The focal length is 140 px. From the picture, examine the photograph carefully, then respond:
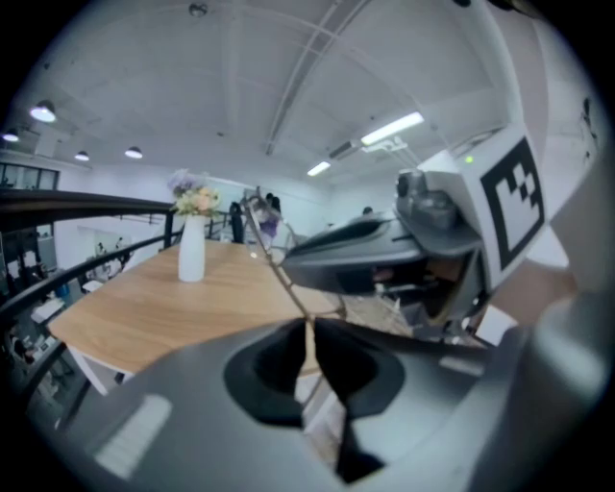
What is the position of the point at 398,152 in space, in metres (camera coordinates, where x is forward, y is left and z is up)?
(2.172, -1.708, 1.756)

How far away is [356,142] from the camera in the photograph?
2.420m

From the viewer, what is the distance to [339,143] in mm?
3375

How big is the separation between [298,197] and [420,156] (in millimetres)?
4121

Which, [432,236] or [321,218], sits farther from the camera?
[321,218]

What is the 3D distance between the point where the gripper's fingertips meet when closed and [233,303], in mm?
377

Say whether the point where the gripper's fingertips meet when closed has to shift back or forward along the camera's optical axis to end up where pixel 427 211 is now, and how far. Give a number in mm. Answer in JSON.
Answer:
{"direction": "back", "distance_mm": 28}

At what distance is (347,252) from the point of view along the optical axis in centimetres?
10.5

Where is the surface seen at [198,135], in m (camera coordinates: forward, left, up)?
(3.234, 3.433, 3.457)

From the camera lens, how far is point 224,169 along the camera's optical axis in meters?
4.033

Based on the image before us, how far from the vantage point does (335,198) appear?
5618 millimetres

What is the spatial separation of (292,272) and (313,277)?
0.019 metres

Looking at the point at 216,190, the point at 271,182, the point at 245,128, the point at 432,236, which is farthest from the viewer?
the point at 271,182

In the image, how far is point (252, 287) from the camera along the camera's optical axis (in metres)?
0.513

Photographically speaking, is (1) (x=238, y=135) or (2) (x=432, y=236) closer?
(2) (x=432, y=236)

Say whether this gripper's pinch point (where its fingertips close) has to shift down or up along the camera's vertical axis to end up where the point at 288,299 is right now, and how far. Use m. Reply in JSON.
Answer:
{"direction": "down", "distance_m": 0.140}

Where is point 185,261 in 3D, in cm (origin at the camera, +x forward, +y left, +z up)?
(40.3, 41.1, -5.6)

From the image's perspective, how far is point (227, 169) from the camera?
13.369ft

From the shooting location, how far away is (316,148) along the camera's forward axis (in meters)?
3.831

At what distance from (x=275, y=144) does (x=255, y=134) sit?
0.685m

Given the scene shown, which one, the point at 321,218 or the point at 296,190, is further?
the point at 321,218

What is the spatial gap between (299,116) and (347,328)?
3.913 m

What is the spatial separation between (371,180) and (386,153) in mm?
1203

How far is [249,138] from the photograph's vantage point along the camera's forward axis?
3.694 m

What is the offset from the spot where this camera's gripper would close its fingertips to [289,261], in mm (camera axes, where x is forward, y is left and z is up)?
(10, 23, 40)

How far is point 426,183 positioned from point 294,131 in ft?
14.071

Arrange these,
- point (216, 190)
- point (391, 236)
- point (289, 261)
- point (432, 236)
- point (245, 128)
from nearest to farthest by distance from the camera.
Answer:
point (432, 236) < point (391, 236) < point (289, 261) < point (216, 190) < point (245, 128)
